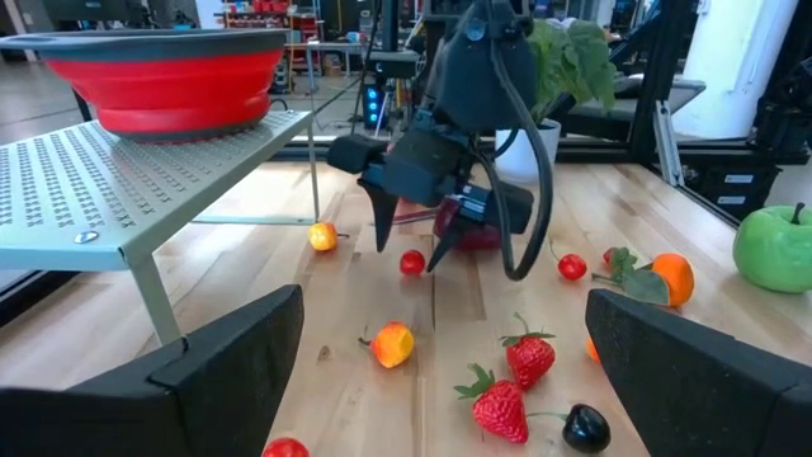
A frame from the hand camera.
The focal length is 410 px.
Should the arm shift up or down, in the image from its camera, to be aimed at the strawberry at (500, 418)?
A) up
B) down
B) down
hmm, the strawberry at (500, 418)... left of my hand or right?
A) left
B) right
B) right
From the jaws, how far left or right is the fruit at (774, 236)?
A) 32.1 cm to the left
B) 32.1 cm to the right
B) 32.1 cm to the right
What's the remaining forward stroke to the fruit at (774, 236)?
A) 25.1 cm
B) 4.8 cm
C) 14.4 cm
D) 8.3 cm
A) 25.1 cm
